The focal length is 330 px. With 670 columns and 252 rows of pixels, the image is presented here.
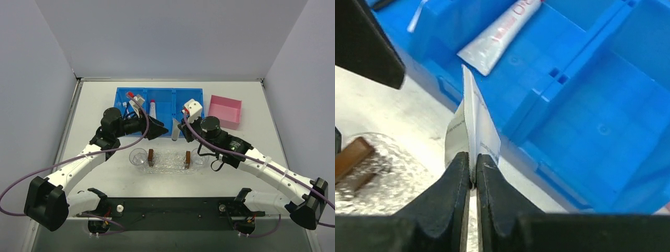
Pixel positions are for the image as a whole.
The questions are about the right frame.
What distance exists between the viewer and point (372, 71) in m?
0.170

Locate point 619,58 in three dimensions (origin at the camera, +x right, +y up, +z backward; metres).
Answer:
(0.166, 0.097, -0.478)

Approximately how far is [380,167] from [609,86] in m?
0.320

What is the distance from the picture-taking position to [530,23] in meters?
0.482

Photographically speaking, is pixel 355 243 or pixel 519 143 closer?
pixel 355 243

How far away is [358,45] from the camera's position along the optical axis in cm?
16.3

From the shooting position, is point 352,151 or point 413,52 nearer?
point 352,151

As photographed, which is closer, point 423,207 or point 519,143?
point 423,207

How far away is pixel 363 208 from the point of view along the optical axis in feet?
1.217

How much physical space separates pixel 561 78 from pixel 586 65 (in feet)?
0.154

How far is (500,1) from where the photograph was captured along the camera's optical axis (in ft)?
1.459

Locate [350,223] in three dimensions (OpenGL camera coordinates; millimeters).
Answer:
(-15, -10, -32)

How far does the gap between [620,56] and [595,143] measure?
138mm

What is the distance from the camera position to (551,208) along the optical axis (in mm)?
398

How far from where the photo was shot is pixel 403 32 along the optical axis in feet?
1.492

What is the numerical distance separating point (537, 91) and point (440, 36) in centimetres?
14.0

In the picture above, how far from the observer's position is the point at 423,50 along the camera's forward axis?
37.3cm
